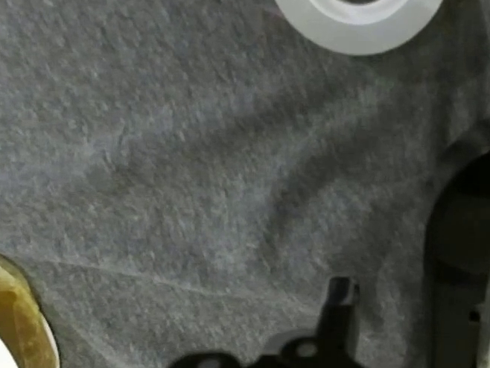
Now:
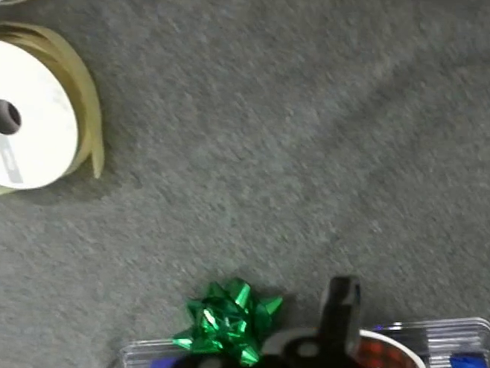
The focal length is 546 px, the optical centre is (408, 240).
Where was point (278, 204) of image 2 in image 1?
out of view
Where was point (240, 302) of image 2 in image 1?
out of view
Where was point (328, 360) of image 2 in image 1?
on the gripper
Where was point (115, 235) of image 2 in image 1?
out of view
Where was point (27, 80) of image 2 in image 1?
out of view
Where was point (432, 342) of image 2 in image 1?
out of view
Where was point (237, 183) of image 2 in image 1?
out of view
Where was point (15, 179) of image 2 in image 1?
out of view
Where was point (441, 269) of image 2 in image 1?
out of view
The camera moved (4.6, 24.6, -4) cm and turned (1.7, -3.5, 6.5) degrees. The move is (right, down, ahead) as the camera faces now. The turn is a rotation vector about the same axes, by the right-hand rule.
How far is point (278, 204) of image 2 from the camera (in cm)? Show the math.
Same point in image 1: out of view, so can't triangulate
Depth ≈ 33.7 cm
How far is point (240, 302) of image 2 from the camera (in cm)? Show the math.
Same point in image 1: out of view, so can't triangulate
Depth ≈ 34.0 cm
